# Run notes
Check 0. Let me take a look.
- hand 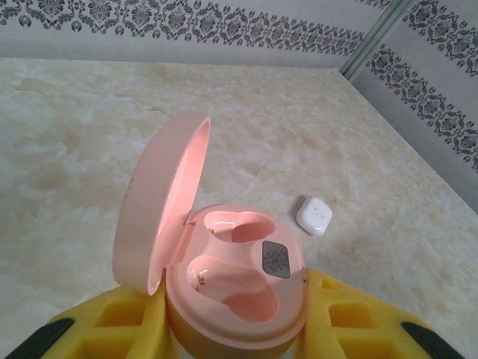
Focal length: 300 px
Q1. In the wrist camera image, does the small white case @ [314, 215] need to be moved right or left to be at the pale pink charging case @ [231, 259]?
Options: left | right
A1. left

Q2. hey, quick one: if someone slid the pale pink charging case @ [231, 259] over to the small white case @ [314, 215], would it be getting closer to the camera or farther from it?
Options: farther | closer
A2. farther

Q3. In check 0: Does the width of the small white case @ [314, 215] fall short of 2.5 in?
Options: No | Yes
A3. Yes

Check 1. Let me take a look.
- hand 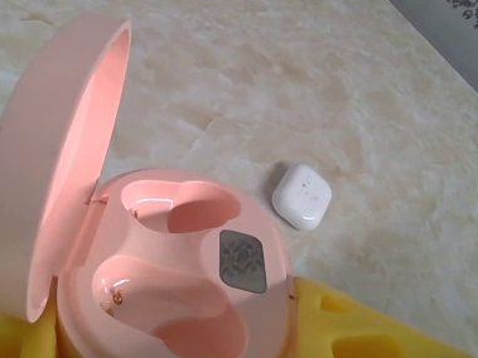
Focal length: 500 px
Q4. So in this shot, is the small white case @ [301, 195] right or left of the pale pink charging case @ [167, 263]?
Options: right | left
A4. right

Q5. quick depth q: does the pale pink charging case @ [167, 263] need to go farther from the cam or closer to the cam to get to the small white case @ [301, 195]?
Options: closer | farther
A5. farther

